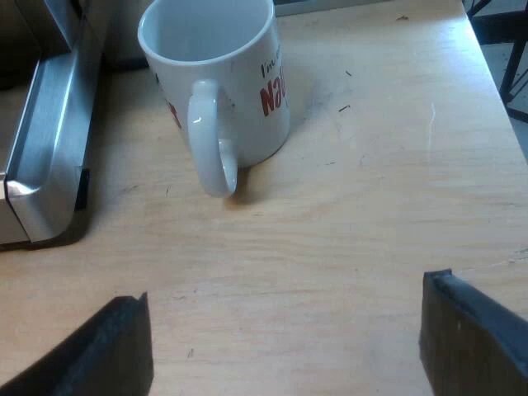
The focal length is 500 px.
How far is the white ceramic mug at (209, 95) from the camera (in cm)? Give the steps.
Actual size ≈ 7.6 cm
Edges: (166, 102), (284, 85)
Apparent size = sqrt((284 - 166)^2 + (102 - 85)^2) = 119 px
Depth = focal length * actual size / apparent size = 500 * 7.6 / 119 = 31.9 cm
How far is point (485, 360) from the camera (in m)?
0.086
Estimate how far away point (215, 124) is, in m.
0.269
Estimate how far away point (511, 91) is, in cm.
125.1
